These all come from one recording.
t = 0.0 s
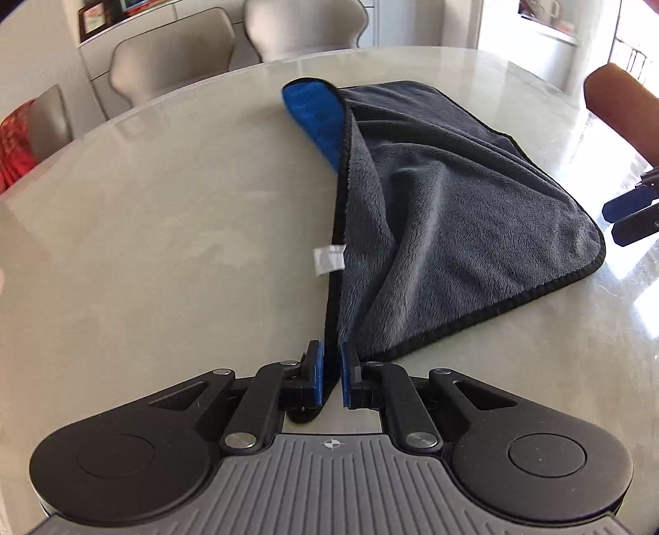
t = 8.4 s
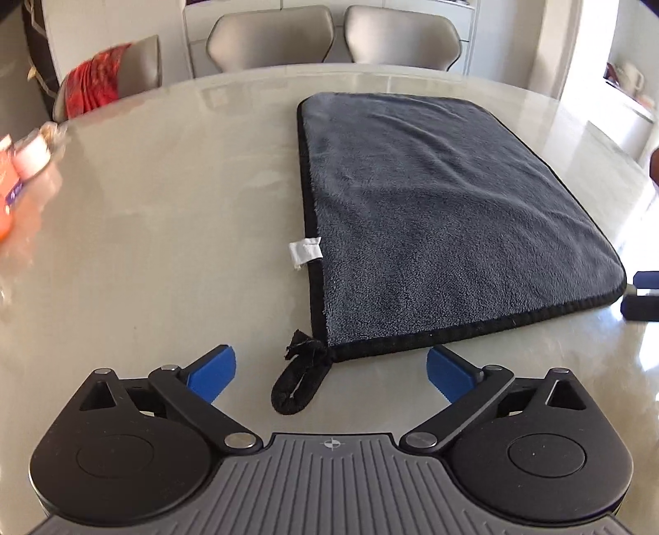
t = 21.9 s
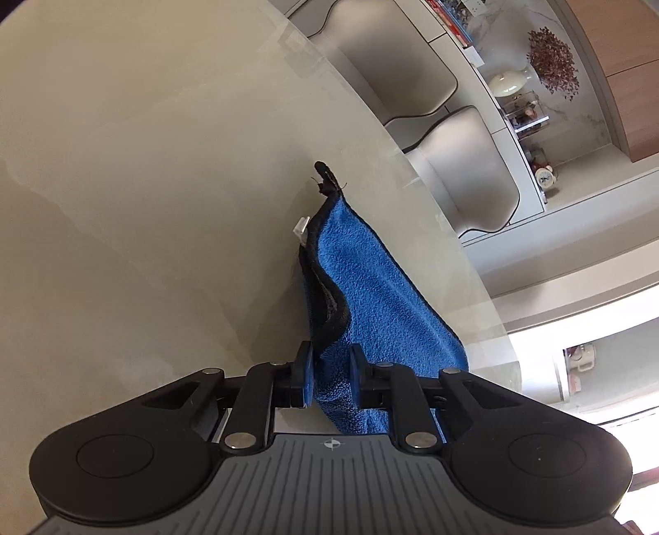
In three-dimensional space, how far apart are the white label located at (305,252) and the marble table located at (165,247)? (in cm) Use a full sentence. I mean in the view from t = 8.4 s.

The distance of the white label located at (305,252) from the marble table located at (165,247) is about 10.8 centimetres.

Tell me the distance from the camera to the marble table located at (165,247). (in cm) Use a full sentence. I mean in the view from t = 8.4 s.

From the lens, the marble table located at (165,247) is about 20.6 centimetres away.

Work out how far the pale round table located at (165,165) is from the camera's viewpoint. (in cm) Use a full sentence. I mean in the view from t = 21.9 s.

From the look of it, the pale round table located at (165,165) is 15.7 centimetres from the camera.

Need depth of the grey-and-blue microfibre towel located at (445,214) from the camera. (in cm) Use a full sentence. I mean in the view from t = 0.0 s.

The distance from the camera to the grey-and-blue microfibre towel located at (445,214) is 21.7 centimetres.

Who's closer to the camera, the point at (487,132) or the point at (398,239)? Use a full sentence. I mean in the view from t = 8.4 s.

Of the point at (487,132) and the point at (398,239), the camera is closer to the point at (398,239).

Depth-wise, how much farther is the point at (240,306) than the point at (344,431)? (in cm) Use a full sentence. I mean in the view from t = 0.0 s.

The offset in depth of the point at (240,306) relative to the point at (344,431) is 5.0 centimetres.

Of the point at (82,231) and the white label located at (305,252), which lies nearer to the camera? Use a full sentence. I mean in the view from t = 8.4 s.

Between the point at (82,231) and the white label located at (305,252), the one closer to the camera is the white label located at (305,252).

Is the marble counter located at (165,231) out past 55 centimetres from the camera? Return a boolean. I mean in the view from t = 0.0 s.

false

